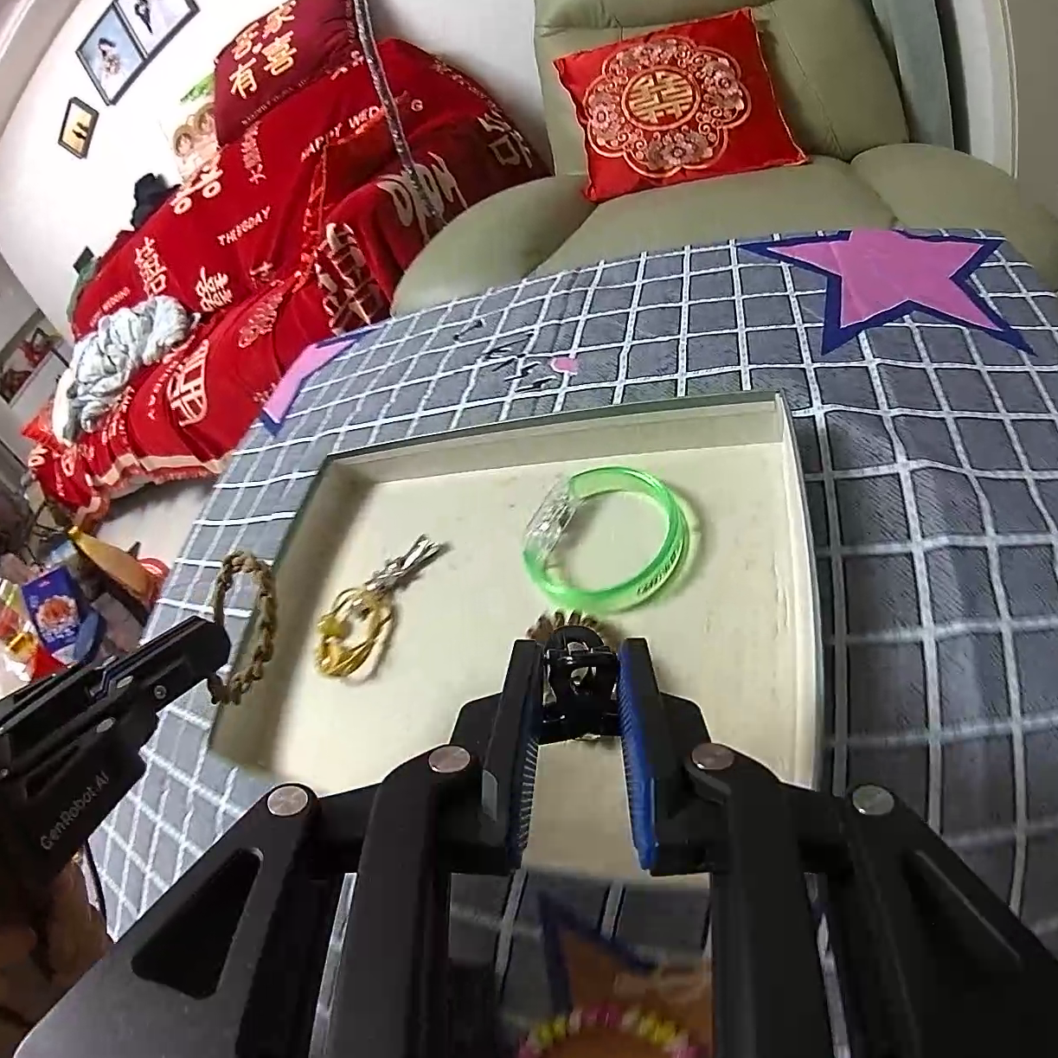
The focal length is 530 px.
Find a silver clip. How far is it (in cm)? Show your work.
Location: (395, 572)
Edge pixels: (372, 591), (434, 542)
Size in pixels = sqrt((434 - 372)**2 + (591 - 542)**2) = 79 px
Real size ~ 4.4 cm
Distance from the camera = focal length * real size / size in pixels = 530 * 4.4 / 79 = 29.5 cm
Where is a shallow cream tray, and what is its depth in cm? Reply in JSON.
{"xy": [731, 634], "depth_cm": 21.0}
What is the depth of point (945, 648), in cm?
17.2
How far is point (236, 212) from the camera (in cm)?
130.4
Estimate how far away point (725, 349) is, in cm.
31.5
